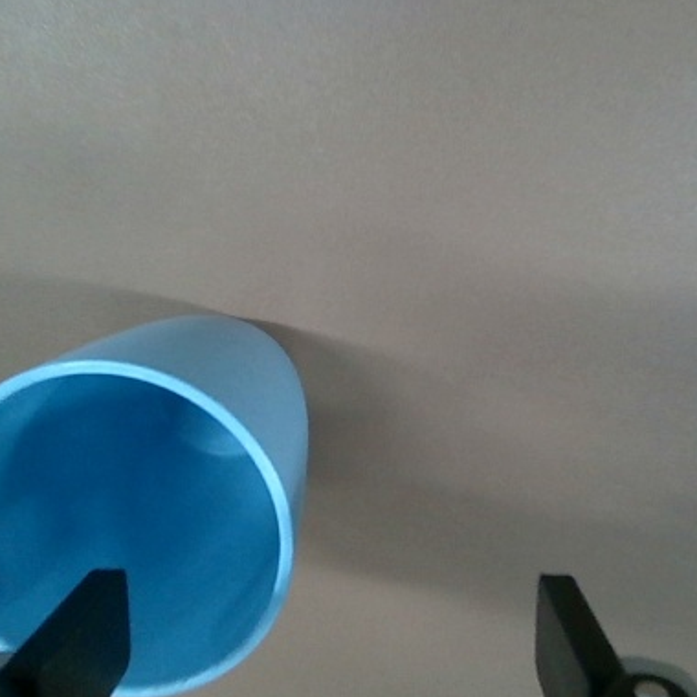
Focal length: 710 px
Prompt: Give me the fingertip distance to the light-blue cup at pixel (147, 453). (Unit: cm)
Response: 10.1 centimetres away.

